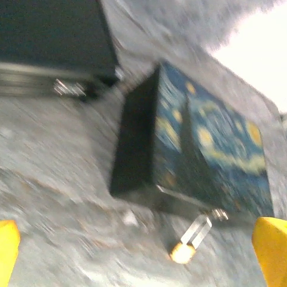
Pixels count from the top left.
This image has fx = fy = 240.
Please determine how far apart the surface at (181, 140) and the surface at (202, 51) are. 39.3cm
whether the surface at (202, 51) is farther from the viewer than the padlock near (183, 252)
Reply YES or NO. YES
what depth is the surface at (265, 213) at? 34.8cm
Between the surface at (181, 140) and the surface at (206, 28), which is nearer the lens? the surface at (181, 140)
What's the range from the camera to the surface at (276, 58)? 62.6cm
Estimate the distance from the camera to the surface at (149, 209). 32.4cm
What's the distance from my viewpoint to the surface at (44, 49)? 22.5cm
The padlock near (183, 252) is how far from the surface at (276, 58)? 56.5cm
